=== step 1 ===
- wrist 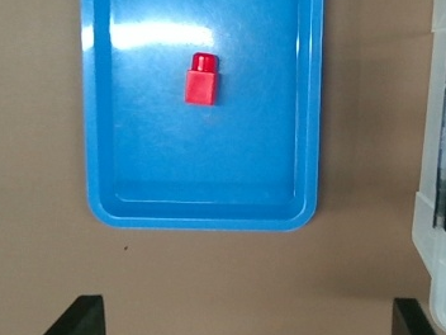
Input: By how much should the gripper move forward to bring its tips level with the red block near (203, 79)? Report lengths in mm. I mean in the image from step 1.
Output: about 384 mm
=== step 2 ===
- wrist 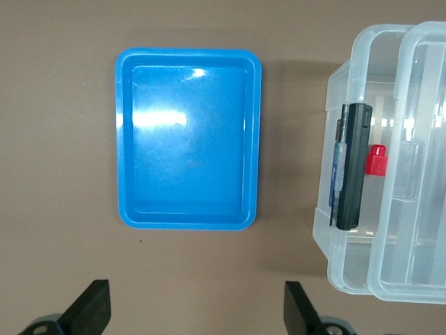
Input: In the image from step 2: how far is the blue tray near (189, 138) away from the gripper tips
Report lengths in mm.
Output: about 440 mm
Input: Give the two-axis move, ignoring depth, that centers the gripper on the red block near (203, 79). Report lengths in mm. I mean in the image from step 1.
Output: 73 mm to the left; 97 mm up
